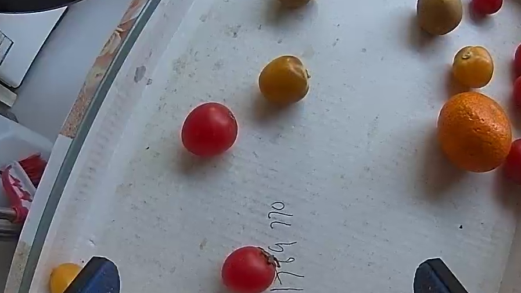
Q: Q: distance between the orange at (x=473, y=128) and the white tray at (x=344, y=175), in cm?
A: roughly 6.1 centimeters
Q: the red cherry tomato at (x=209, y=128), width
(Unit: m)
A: roughly 0.023 meters
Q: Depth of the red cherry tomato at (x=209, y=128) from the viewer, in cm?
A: roughly 14.5 centimeters
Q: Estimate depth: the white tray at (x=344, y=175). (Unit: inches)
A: roughly 6.2 inches
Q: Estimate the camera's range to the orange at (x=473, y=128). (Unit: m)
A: roughly 0.131 meters
